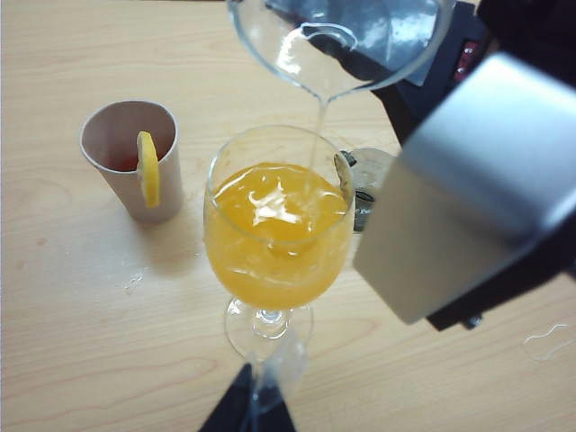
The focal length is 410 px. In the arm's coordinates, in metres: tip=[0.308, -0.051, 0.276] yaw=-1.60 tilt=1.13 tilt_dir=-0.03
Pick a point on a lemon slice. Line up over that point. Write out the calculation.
Lemon slice: at (148, 166)
Going straight down, the gripper lands: below the image
Offset right in the image ≈ -0.088 m
Offset up in the image ≈ 0.161 m
Image right, in the arm's axes = (cos(yaw), sin(yaw)) = (cos(-1.60), sin(-1.60)) = (-0.029, -1.000)
Image up, in the arm's axes = (-sin(yaw), cos(yaw)) = (1.000, -0.029)
Move = offset right * image right + offset up * image up = -0.088 * (-0.029, -1.000) + 0.161 * (1.000, -0.029) = (0.164, 0.083) m
New position = tip + move = (0.308, -0.051) + (0.164, 0.083) = (0.472, 0.032) m
Length of the move = sqrt(0.164^2 + 0.083^2) = 0.184 m
Lined up to begin with (within 0.02 m)? 0.184 >= 0.02, so no
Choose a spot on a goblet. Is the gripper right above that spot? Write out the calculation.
Goblet: at (277, 226)
Going straight down, the gripper lands: below the image
Offset right in the image ≈ 0.002 m
Offset up in the image ≈ 0.082 m
Image right, in the arm's axes = (cos(yaw), sin(yaw)) = (cos(-1.60), sin(-1.60)) = (-0.029, -1.000)
Image up, in the arm's axes = (-sin(yaw), cos(yaw)) = (1.000, -0.029)
Move = offset right * image right + offset up * image up = 0.002 * (-0.029, -1.000) + 0.082 * (1.000, -0.029) = (0.082, -0.004) m
New position = tip + move = (0.308, -0.051) + (0.082, -0.004) = (0.390, -0.055) m
Length of the move = sqrt(0.082^2 + (-0.004)^2) = 0.082 m
Lined up (within 0.02 m)? 0.082 >= 0.02, so no
